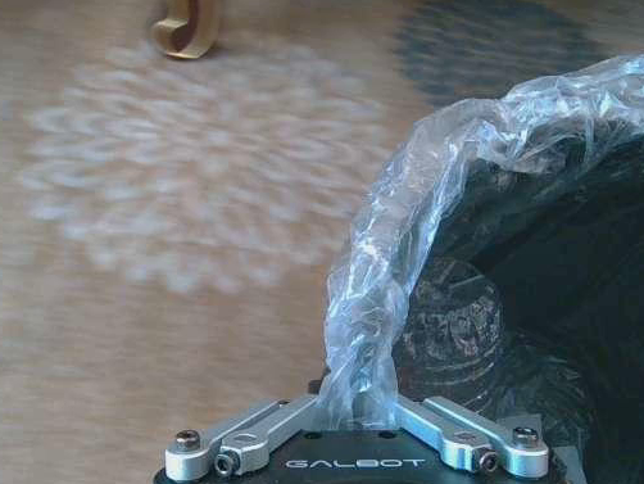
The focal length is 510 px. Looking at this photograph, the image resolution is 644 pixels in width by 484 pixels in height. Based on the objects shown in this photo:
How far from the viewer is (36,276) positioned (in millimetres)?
510

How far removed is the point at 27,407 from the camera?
0.436 metres

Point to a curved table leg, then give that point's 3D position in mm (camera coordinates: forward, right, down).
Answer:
(185, 14), at (669, -178, -295)

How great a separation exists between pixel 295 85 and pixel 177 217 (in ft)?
0.898

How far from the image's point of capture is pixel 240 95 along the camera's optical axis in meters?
0.697

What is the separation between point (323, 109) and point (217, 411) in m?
0.426

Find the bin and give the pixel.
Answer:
[620,340]

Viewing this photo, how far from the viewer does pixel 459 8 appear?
2.895 feet

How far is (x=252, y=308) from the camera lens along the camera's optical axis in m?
0.519

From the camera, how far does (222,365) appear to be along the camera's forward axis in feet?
1.579

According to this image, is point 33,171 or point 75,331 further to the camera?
point 33,171

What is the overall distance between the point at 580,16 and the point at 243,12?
0.588 m

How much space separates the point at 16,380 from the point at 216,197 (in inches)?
10.98

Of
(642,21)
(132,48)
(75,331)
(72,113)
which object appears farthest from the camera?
(642,21)

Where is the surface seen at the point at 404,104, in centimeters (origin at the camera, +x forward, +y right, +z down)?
(72.6, 11.6, -19.2)

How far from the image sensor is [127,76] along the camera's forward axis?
27.20 inches

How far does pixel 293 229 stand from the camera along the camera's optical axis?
1.911ft

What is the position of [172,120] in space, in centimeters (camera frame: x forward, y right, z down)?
(65.7, -19.3, -15.6)
